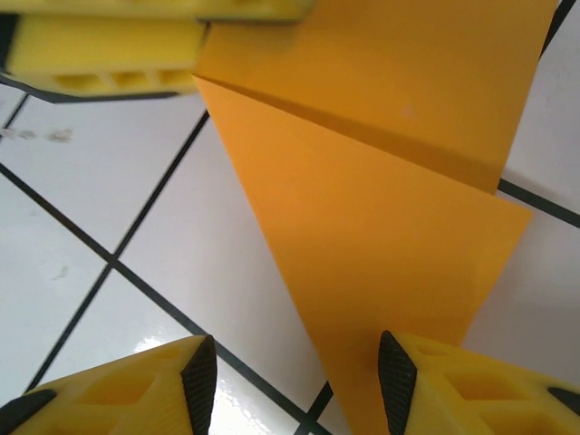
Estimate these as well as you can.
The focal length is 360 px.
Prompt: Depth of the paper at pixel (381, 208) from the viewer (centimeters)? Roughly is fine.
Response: 11

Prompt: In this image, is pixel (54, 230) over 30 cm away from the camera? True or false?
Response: False

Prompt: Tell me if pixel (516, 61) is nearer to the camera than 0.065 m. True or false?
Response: False

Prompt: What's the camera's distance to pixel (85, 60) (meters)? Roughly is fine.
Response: 0.08

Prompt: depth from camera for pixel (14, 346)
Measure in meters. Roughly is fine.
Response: 0.15

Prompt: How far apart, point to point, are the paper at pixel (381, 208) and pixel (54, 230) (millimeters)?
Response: 143

